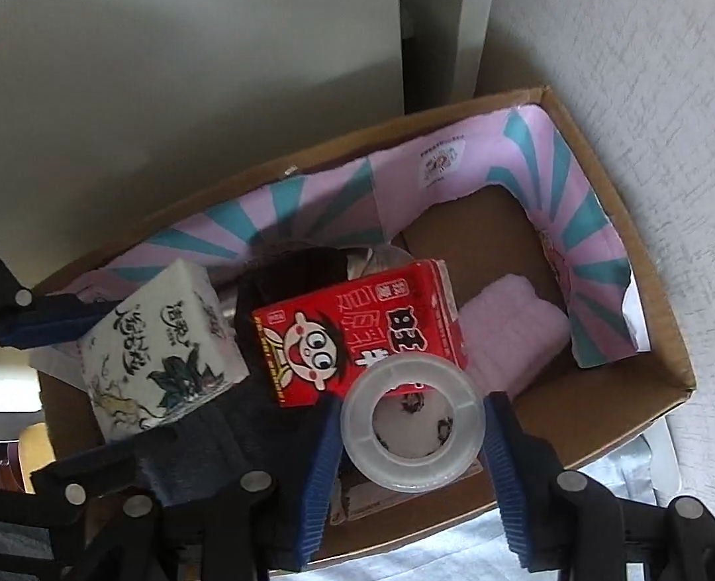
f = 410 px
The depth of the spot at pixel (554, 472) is 8 cm.
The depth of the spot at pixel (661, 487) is 18 cm.
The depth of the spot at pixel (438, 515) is 14 cm.
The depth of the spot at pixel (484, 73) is 23 cm.
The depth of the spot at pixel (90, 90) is 16 cm.
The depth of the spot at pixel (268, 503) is 7 cm.
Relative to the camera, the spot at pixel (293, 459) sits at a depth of 9 cm.
